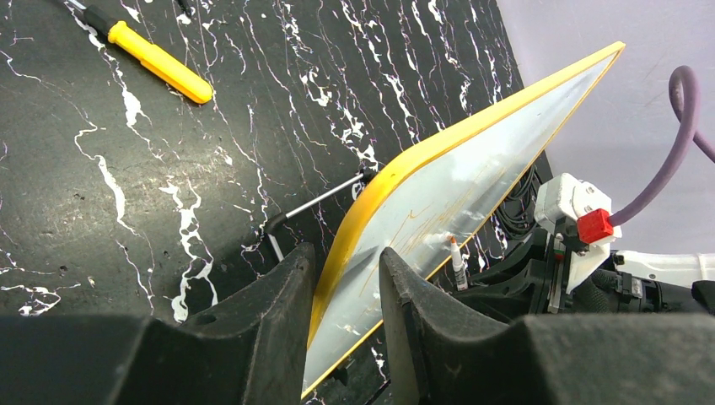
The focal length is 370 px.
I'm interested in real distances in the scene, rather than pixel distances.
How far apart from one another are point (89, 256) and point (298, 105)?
0.231 meters

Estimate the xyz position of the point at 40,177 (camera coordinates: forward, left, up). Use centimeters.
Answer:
(24.1, 20.8, 1.9)

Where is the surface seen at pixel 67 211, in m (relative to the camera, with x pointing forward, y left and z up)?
(0.248, 0.195, -0.004)

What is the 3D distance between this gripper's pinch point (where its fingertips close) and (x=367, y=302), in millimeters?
76

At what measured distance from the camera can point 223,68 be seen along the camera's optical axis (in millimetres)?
336

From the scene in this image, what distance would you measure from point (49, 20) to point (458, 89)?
511 mm

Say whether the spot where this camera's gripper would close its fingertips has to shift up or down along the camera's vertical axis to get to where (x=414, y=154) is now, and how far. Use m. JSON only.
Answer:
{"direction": "up", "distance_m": 0.033}

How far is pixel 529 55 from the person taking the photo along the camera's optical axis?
29.66 inches

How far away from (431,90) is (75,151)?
44.4 cm

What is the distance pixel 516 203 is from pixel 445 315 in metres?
0.637

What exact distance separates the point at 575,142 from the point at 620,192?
0.136 meters

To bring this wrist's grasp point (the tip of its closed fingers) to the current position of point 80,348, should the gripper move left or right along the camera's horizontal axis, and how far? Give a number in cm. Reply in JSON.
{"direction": "left", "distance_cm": 2.2}

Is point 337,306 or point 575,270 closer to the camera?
point 337,306

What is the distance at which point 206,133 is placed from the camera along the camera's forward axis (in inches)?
12.53

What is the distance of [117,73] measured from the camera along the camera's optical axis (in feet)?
0.916

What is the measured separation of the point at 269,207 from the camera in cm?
34.7

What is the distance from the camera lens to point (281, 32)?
38.3cm

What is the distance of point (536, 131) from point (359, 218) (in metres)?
0.172

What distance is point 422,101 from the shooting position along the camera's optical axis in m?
0.521

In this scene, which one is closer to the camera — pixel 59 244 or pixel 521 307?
pixel 59 244

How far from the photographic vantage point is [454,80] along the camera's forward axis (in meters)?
0.583

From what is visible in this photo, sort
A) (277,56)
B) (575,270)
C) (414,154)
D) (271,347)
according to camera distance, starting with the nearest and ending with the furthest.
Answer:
1. (271,347)
2. (414,154)
3. (575,270)
4. (277,56)

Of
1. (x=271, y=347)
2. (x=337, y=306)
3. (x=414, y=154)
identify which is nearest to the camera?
(x=271, y=347)

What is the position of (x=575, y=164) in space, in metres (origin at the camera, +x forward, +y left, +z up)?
(0.772, -0.480, 0.088)

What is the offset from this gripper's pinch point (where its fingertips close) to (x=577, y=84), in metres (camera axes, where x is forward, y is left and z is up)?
(0.077, -0.144, 0.094)

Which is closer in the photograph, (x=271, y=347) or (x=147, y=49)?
(x=271, y=347)

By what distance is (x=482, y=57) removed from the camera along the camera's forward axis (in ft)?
2.136
